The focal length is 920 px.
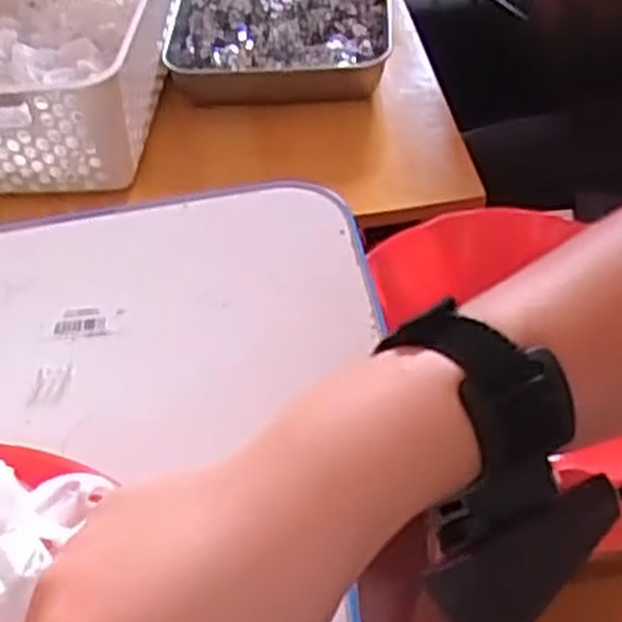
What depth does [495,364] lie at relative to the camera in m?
0.276

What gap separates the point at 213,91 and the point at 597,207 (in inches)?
13.55

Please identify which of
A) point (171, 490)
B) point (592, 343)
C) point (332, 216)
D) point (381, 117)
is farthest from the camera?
point (381, 117)

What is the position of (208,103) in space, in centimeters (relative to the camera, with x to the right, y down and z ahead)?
(-9.1, -18.5, 82.2)

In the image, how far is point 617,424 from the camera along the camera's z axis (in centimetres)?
31.2

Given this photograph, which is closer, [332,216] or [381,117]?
[332,216]

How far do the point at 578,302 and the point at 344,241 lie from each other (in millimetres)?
194

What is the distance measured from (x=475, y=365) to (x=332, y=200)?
0.241m

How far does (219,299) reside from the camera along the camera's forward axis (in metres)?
0.468

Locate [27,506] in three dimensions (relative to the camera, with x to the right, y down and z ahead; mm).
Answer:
(-101, 69, 329)

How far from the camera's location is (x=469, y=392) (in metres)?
0.271

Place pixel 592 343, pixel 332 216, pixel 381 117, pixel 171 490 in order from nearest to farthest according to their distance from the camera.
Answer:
pixel 171 490
pixel 592 343
pixel 332 216
pixel 381 117

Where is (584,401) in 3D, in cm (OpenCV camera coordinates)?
(9.2, 3.0, 30.5)

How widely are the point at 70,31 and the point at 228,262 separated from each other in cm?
50.4

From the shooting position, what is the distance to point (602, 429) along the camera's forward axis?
12.25 inches

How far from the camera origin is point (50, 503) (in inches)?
13.20

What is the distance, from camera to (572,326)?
0.304 metres

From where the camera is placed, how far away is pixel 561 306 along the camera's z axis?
0.305 metres

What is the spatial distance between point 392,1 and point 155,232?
506 millimetres

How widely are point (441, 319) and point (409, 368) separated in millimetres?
21

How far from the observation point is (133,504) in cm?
26.9

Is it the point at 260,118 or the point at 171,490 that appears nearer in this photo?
the point at 171,490
